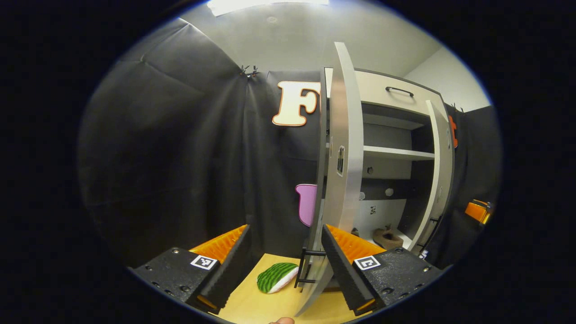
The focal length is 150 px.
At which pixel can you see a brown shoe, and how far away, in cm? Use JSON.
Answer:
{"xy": [388, 237], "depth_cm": 44.5}

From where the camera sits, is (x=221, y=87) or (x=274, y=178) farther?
(x=274, y=178)

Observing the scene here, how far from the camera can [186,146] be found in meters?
0.382

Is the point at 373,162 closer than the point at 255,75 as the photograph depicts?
Yes

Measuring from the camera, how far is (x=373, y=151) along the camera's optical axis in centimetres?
35.5

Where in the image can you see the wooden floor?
(252, 306)

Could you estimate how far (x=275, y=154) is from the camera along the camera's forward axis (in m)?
0.774

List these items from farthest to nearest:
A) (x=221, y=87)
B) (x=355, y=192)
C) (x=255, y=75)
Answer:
(x=255, y=75) → (x=221, y=87) → (x=355, y=192)

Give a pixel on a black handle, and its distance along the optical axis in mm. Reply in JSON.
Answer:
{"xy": [399, 91], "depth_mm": 323}

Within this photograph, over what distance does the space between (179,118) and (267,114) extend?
503 millimetres

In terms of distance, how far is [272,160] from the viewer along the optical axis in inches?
30.67

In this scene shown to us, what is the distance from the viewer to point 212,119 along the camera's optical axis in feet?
1.633

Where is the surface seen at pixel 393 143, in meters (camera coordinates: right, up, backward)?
(0.510, 0.099, -0.563)

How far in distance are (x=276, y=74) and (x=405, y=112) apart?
0.770 meters

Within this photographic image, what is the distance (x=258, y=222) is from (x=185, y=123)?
0.724 meters

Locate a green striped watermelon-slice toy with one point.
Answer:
(275, 277)

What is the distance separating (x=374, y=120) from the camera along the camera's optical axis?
498mm

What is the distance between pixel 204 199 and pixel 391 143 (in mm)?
855

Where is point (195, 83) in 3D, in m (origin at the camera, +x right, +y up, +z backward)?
(-0.334, 0.318, -0.367)

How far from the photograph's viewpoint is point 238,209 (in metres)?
0.683

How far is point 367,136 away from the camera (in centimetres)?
58.8
